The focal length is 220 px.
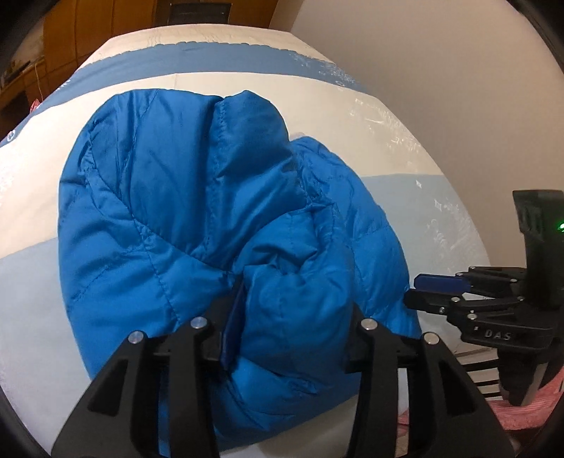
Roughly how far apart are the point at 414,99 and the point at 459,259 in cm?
52.1

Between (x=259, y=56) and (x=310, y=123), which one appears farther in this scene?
(x=259, y=56)

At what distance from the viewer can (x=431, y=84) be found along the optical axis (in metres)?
0.439

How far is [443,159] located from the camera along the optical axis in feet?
1.614

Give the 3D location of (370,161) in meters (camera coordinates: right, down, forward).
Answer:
(0.162, -0.131, 0.364)

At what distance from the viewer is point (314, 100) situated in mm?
420

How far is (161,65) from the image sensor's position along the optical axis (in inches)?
13.65

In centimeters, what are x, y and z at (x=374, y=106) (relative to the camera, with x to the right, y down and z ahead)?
(28.2, -38.5, 54.2)

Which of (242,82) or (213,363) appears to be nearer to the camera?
(213,363)

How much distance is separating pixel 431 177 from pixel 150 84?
686mm

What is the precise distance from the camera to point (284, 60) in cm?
52.6

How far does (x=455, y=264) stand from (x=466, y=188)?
0.302 metres

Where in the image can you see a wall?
(441, 70)

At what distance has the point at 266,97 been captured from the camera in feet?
1.199

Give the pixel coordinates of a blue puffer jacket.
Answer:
(197, 218)

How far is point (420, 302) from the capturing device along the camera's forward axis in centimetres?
16.8

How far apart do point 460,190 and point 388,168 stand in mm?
327

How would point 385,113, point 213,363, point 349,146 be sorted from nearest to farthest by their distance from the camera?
point 213,363 < point 349,146 < point 385,113

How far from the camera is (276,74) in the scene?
1.451ft
